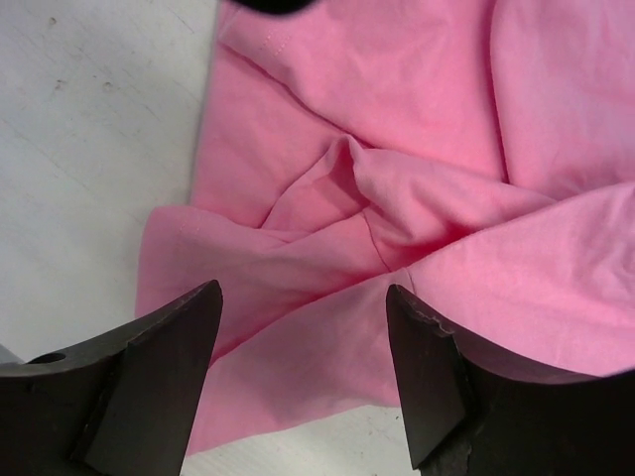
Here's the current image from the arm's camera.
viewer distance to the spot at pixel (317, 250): 7 inches
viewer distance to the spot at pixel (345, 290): 7 inches
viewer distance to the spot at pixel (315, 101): 7 inches
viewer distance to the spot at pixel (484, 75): 7 inches
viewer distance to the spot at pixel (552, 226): 7 inches
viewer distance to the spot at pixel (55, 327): 8 inches
